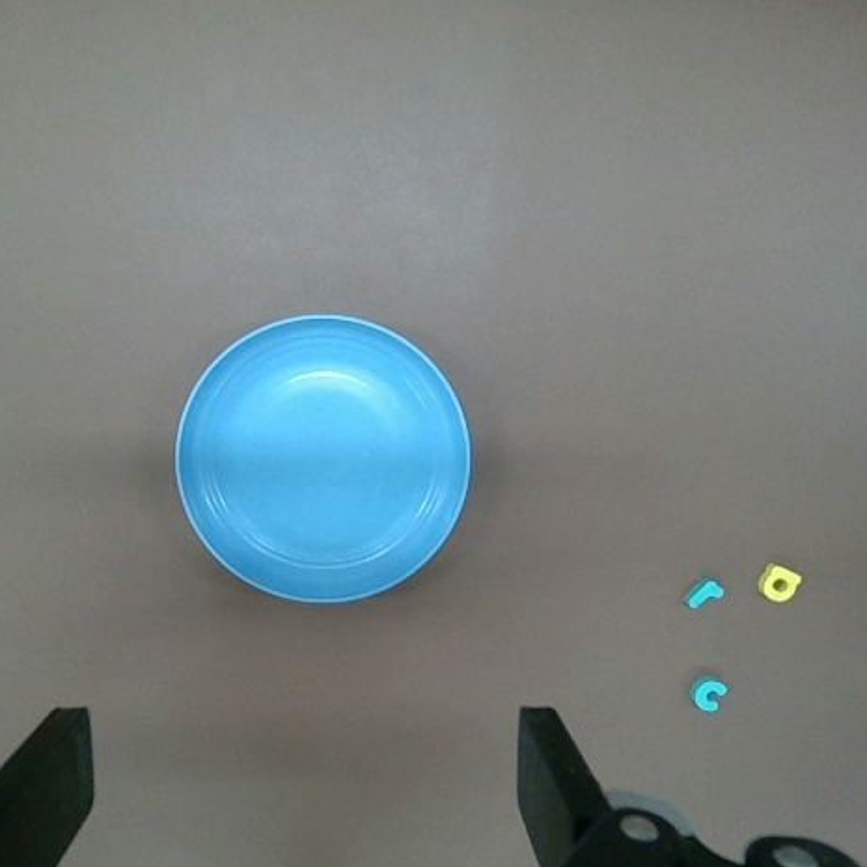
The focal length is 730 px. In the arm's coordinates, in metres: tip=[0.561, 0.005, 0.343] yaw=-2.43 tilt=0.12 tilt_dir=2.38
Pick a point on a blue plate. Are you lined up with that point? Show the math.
Blue plate: pixel (323, 463)
Where the gripper would land: (331, 436)
Offset right in the image: about -0.007 m
Offset up in the image: about -0.019 m
Image right, in the arm's axes = (cos(yaw), sin(yaw)) = (cos(-2.43), sin(-2.43)) = (-0.757, -0.653)
Image up, in the arm's axes = (-sin(yaw), cos(yaw)) = (0.653, -0.757)
Move = offset right * image right + offset up * image up = -0.007 * (-0.757, -0.653) + (-0.019) * (0.653, -0.757) = (-0.007, 0.019) m
Goal = tip + move = (0.561, 0.005) + (-0.007, 0.019) = (0.554, 0.024) m
Distance to move = sqrt((-0.007)^2 + 0.019^2) = 0.02025 m
Lined up (within 0.02 m)? 0.02025 >= 0.02, so no
